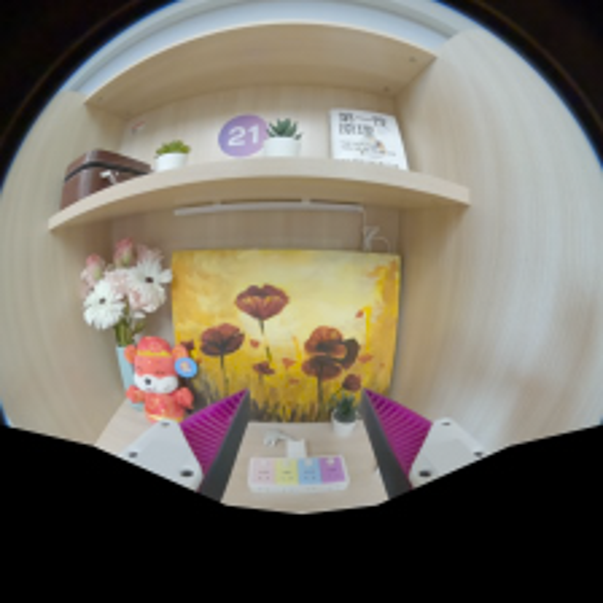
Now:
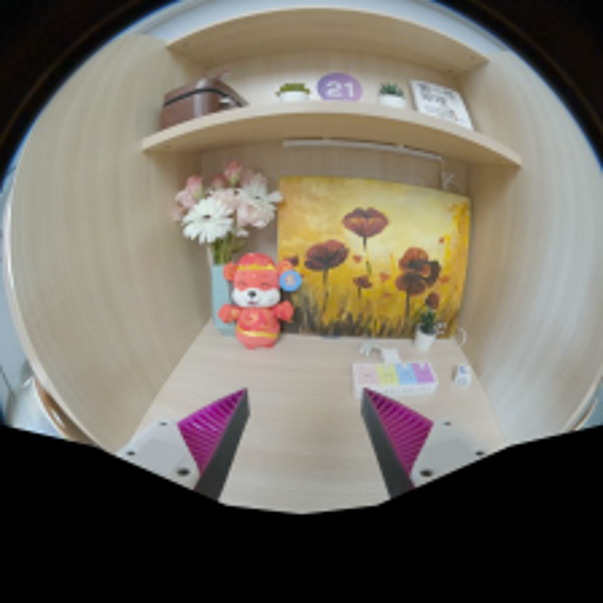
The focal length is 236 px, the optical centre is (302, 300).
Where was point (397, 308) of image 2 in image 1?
[307, 393]
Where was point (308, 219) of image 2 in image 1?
[199, 300]
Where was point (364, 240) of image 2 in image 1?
[261, 323]
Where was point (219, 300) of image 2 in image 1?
[127, 380]
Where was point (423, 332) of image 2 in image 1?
[339, 420]
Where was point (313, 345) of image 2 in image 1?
hidden
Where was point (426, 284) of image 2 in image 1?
[342, 366]
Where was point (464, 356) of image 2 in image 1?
hidden
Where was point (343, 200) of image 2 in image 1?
[235, 277]
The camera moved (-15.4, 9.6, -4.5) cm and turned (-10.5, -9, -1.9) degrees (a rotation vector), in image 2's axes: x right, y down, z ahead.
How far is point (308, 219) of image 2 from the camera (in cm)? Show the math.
Match in image 1: (199, 300)
Lens distortion: too large to triangulate
Depth by eye ≈ 53.2 cm
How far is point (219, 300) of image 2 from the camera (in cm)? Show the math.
Match in image 1: (127, 380)
Lens distortion: too large to triangulate
Depth by eye ≈ 57.0 cm
